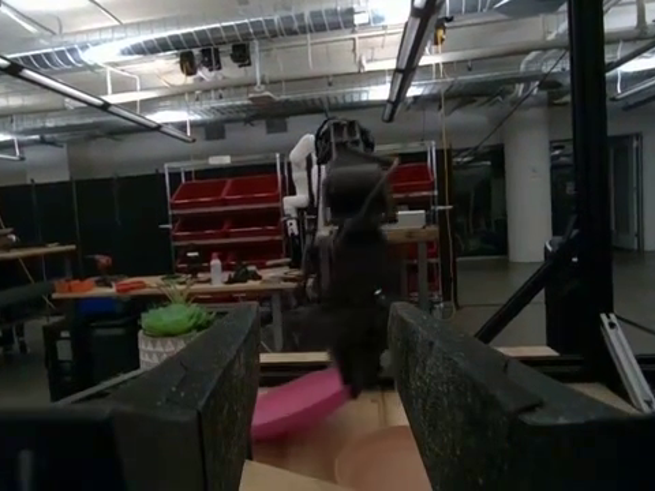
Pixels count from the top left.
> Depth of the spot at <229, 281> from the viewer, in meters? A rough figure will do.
2.96 meters
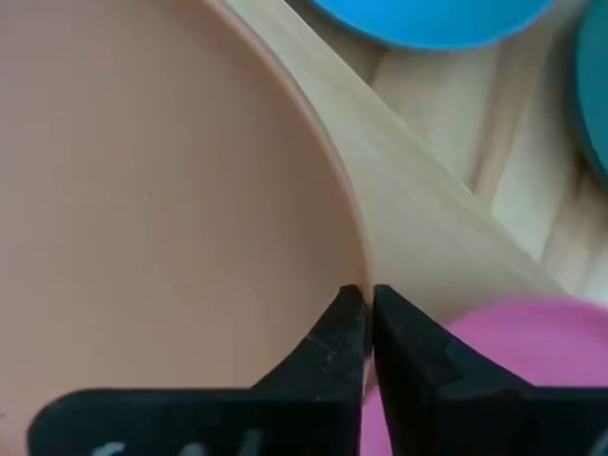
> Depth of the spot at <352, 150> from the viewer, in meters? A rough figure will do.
0.20 meters
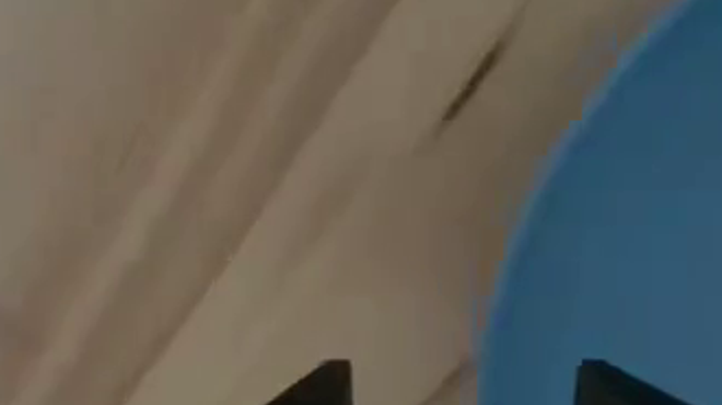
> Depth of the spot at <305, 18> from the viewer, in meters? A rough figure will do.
0.14 meters
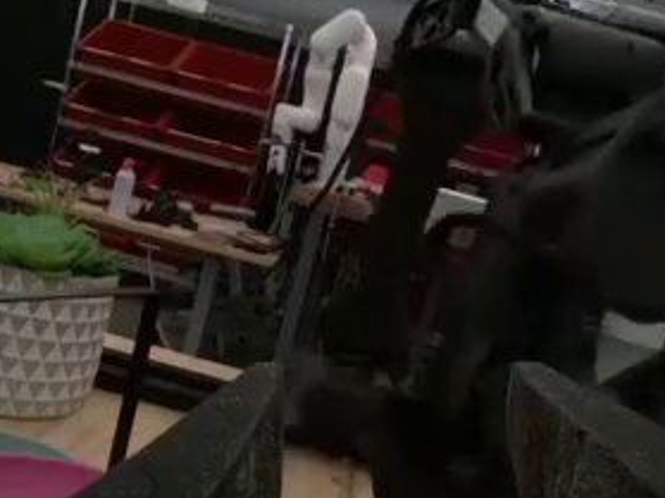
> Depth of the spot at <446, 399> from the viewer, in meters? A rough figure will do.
0.31 meters
